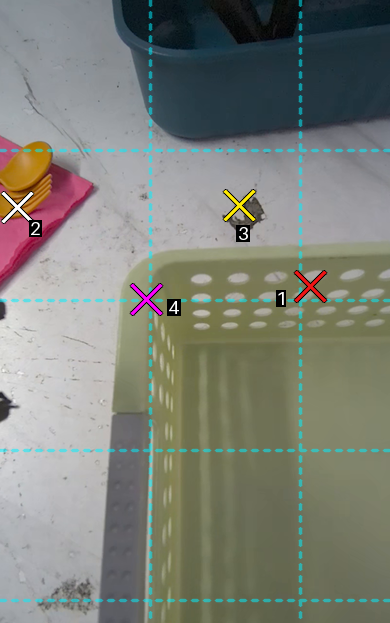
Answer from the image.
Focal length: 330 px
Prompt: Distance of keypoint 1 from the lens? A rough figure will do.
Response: Approx. 15 cm

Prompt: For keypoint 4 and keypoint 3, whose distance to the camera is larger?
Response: Keypoint 3

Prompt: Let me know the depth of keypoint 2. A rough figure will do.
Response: Approx. 25 cm

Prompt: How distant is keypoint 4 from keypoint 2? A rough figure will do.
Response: Approx. 18 cm

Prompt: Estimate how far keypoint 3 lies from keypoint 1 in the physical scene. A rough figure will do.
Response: Approx. 12 cm

